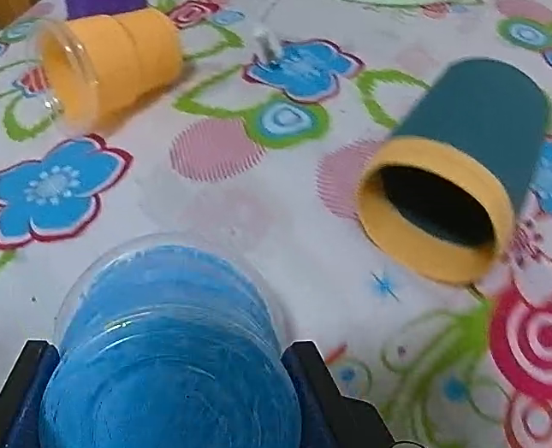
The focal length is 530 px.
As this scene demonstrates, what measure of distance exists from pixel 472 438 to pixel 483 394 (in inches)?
0.71

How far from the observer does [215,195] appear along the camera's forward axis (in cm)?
25.9

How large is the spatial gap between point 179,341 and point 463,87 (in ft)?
0.598

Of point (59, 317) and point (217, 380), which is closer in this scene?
point (217, 380)

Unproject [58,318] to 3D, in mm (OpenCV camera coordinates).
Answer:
(-89, 40, 203)

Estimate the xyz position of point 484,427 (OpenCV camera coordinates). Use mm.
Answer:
(78, 71, 169)

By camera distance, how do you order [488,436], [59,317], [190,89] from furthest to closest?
[190,89]
[59,317]
[488,436]

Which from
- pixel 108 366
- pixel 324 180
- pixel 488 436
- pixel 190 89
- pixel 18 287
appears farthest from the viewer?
pixel 190 89

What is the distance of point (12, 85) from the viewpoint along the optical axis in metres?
0.363

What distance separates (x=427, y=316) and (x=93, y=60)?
0.698 ft

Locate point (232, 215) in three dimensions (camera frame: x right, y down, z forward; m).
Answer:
(-0.021, -0.004, 0.248)

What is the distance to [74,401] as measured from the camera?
0.292 ft

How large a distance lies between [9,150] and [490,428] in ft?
1.000

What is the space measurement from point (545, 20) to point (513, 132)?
26.0 cm

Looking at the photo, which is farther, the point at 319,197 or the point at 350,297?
the point at 319,197

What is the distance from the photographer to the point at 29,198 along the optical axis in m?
0.267

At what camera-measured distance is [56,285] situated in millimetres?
224

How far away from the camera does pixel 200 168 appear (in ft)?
0.897

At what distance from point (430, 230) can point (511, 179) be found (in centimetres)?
5.0

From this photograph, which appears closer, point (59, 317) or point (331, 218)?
point (59, 317)

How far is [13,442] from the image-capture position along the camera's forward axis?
7.5cm

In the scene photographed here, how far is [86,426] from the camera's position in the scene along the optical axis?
8.8cm

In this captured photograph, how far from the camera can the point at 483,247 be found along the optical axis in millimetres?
211
